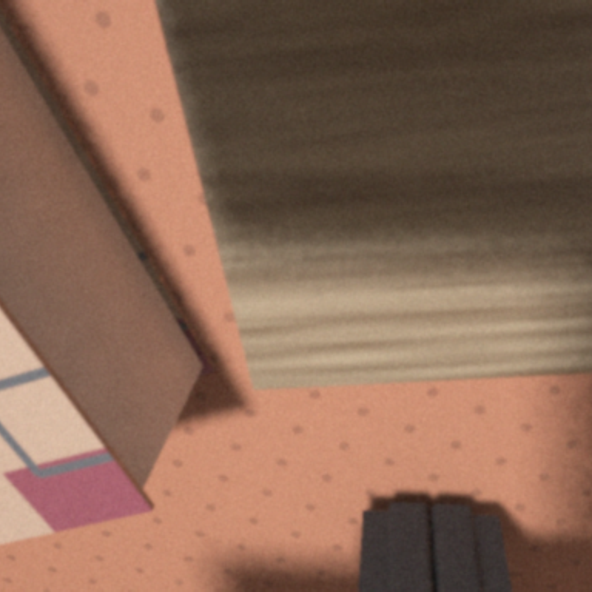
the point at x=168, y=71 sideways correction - 4.2 cm to the left
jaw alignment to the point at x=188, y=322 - 4.5 cm to the left, 5.2 cm up
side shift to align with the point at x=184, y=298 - 4.5 cm to the left
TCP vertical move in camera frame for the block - up
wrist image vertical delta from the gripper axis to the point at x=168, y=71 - 9.4 cm up
